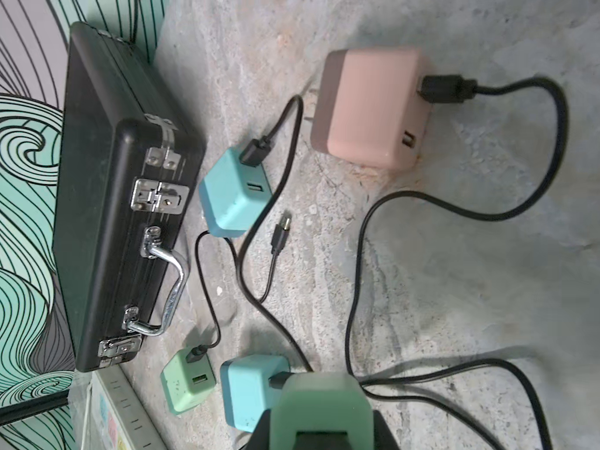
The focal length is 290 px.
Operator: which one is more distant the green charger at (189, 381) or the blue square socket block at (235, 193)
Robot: the green charger
